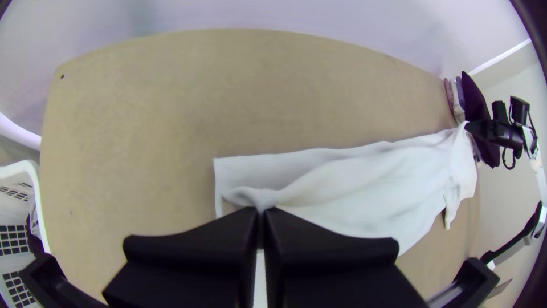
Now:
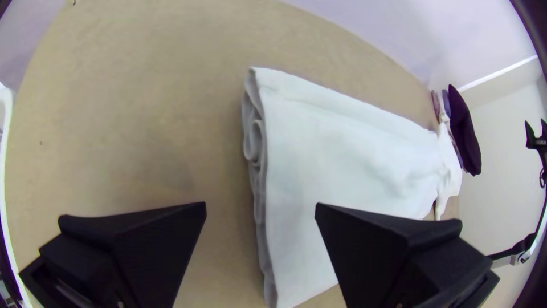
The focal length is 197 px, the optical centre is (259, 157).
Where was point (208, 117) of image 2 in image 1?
[186, 186]
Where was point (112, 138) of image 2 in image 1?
[121, 210]
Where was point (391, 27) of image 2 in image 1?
[390, 19]
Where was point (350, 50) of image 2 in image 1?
[337, 66]
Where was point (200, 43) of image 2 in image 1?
[172, 112]
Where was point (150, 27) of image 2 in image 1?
[128, 102]
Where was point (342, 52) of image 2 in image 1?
[326, 73]
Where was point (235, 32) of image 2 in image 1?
[204, 89]
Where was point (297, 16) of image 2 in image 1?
[272, 44]
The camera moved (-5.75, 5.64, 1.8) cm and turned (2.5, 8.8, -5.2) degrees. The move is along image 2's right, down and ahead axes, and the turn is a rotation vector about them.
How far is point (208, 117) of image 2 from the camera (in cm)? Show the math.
Same point in image 1: (186, 186)
Lens distortion: small
Without the rotation = (186, 186) rotated by (-2.5, -8.8, 5.2) degrees = (146, 189)
Disparity in y = 189 - 117 = 72 px
Pixels from centre = 189 - 157 = 32 px
Depth = (focal length * move down - pixels from centre * move ahead) / disparity = (197 * 5.64 - 32 * 1.8) / 72 = (1111.08 - 57.6) / 72 = 1053.48 / 72 = 14.6 cm
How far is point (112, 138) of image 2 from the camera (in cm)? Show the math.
Same point in image 1: (121, 210)
Lens distortion: too large to triangulate
Estimated depth ~ 10.9 cm
